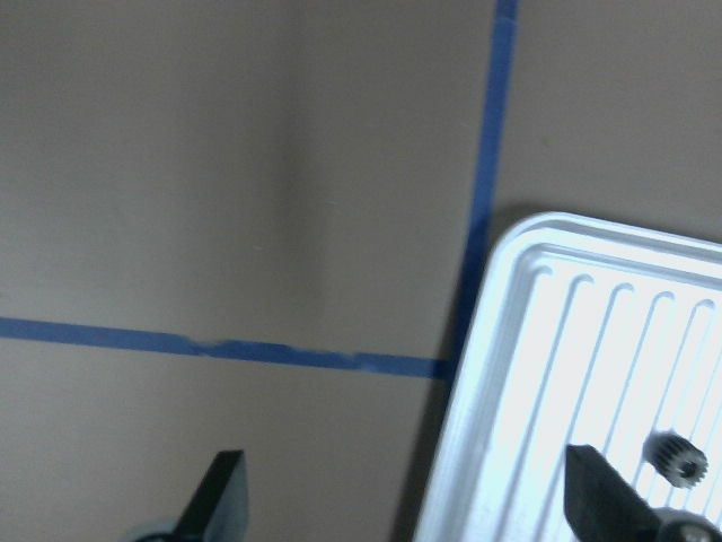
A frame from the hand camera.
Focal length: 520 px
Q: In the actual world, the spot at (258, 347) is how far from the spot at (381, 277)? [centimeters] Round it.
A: 7 centimeters
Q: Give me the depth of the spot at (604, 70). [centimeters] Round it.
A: 24 centimeters
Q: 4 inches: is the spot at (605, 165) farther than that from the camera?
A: yes
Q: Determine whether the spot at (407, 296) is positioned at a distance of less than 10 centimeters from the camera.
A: no
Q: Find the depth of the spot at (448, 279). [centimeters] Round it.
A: 25 centimeters
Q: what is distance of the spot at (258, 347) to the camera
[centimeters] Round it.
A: 25 centimeters
